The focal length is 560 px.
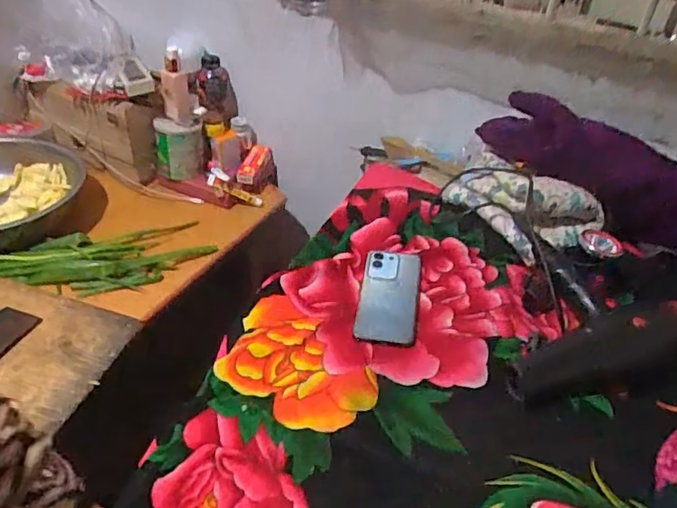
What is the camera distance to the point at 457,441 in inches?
23.47

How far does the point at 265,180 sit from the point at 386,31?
0.417 meters

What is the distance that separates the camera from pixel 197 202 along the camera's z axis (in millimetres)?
1251

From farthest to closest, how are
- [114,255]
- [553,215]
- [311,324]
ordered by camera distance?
[114,255]
[553,215]
[311,324]

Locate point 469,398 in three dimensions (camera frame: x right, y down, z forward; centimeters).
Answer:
(14.8, 16.3, 63.2)

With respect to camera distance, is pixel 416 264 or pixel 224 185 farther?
pixel 224 185

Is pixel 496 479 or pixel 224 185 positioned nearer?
pixel 496 479

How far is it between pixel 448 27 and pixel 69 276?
829mm

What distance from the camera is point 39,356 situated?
832mm

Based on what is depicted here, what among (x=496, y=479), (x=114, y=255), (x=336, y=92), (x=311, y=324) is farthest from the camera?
(x=336, y=92)

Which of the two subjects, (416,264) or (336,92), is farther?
(336,92)

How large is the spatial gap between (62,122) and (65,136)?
32 mm

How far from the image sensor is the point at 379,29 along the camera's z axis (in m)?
1.058

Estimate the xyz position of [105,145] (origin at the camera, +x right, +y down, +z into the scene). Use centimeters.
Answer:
(-51.9, -24.1, 125.4)

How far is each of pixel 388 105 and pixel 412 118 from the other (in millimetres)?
56

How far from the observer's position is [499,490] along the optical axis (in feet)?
1.811

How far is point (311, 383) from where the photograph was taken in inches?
25.67

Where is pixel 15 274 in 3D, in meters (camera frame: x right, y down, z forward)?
(-0.585, 0.037, 1.017)

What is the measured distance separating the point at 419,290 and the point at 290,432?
0.901 feet

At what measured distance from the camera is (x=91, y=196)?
121.5cm

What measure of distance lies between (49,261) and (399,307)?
67.2cm

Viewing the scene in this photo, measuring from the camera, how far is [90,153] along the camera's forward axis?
1281mm

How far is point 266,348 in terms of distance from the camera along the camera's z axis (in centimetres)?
69.1
